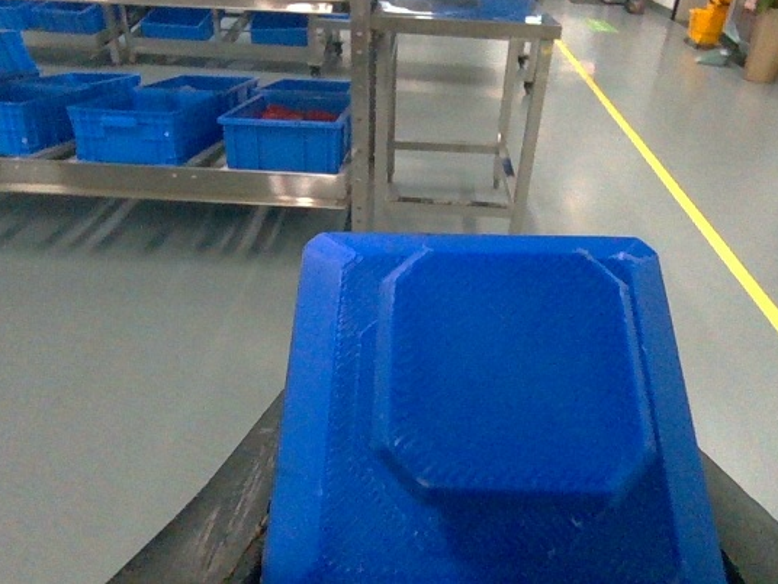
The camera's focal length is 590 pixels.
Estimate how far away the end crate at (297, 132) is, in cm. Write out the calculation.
Physical size: about 35.7 cm
Opposite edges: (223, 130), (348, 135)
Apparent size = sqrt((348 - 223)^2 + (135 - 130)^2) = 125 px
Depth = focal length * physical size / apparent size = 590 * 35.7 / 125 = 168.5 cm
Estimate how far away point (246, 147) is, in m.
1.706
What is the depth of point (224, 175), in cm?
170.8
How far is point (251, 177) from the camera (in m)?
1.711
